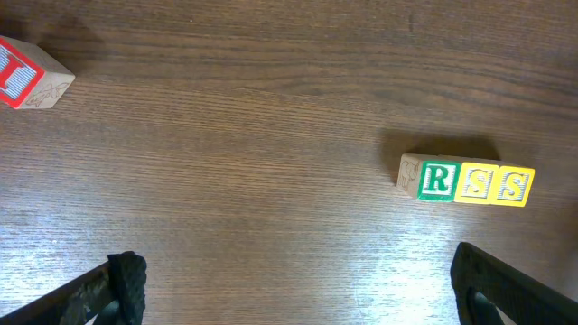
<question>How far must I translate sideways so my jaws align with the yellow-faced cube at pixel (479, 174)?</question>
<answer>That's 13.9 centimetres right.</answer>
<question>Please give the horizontal and the vertical move that line up the jaws with the red-faced cube at pixel (37, 79).</question>
<answer>That's 14.5 centimetres left and 4.2 centimetres up.</answer>
